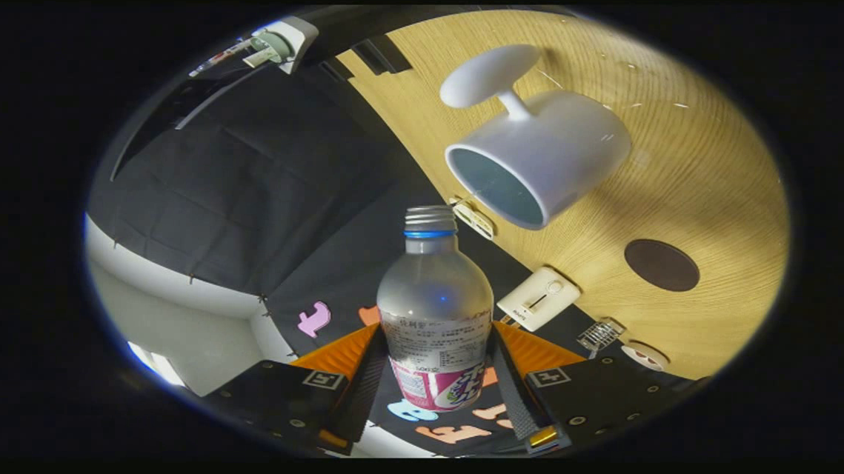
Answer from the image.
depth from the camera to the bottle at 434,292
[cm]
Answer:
10.5
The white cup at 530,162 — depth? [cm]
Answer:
9.0
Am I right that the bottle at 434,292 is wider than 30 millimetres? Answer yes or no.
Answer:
yes
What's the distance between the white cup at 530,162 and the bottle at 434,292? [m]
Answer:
0.076
